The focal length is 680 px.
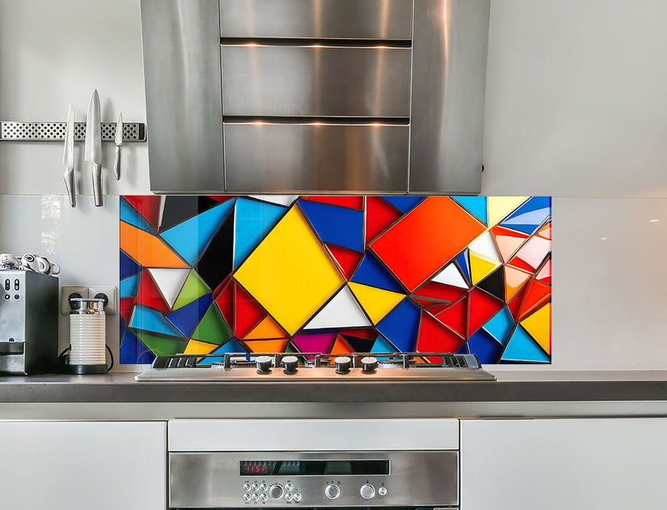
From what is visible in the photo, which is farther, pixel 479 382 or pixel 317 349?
pixel 317 349

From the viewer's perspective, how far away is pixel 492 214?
6.81ft

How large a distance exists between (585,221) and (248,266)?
104 centimetres

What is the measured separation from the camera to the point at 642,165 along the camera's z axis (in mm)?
2094

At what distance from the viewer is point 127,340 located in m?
2.03

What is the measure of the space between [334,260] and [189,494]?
0.84 m

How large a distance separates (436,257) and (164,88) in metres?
0.94

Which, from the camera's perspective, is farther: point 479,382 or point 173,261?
point 173,261

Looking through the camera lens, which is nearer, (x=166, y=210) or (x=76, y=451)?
(x=76, y=451)

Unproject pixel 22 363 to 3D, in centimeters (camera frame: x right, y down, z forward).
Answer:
(-80, 28, 173)

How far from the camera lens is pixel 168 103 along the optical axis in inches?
75.3

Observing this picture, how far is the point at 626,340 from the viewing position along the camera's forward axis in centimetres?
207

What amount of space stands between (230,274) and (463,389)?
842mm

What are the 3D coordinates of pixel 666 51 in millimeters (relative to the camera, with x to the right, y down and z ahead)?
(1028, -628, 2097)

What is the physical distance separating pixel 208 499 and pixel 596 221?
4.58 feet

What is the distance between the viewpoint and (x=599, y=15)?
2.09m

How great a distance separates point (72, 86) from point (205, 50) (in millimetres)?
460

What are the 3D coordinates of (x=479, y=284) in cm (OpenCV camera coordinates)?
(44, 9, 207)

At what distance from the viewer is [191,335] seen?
2.04m

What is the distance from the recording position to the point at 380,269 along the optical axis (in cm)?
206

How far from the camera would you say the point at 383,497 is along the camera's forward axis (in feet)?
4.85
